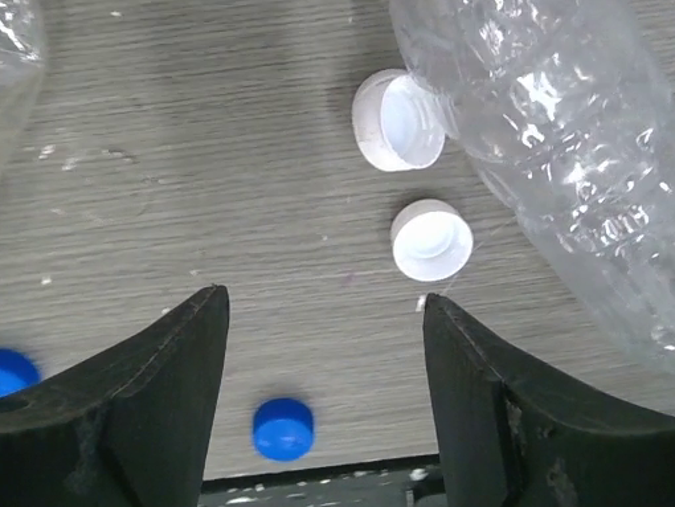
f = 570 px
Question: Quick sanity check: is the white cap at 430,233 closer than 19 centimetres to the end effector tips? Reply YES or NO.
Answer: YES.

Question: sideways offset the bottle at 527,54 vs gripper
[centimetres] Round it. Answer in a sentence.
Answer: The sideways correction needed to align the end effector with the bottle at 527,54 is 6 centimetres right.

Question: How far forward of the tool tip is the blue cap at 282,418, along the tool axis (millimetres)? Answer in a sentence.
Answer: Counting only the direction the gripper points, the blue cap at 282,418 is ahead of the jaw tips by 24 millimetres.

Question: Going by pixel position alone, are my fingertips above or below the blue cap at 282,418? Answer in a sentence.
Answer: In the photo, the fingertips are above the blue cap at 282,418.

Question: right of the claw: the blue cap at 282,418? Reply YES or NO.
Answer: NO.

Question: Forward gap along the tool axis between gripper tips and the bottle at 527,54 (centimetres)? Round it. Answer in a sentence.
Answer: The forward distance from the fingertips along the gripper's pointing direction to the bottle at 527,54 is 6 centimetres.

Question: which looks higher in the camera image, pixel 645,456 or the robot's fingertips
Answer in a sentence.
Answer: The robot's fingertips are higher in the camera image.

